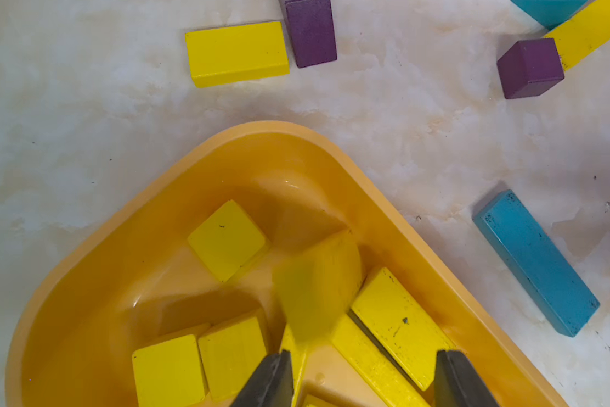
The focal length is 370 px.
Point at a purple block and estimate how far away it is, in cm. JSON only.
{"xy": [302, 1], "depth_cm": 23.1}
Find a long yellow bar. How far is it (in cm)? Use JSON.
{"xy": [580, 35], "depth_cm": 27.7}
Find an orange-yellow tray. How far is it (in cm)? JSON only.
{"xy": [130, 289], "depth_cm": 19.9}
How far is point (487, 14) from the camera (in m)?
0.29
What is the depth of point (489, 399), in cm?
7.5
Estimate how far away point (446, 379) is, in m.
0.09
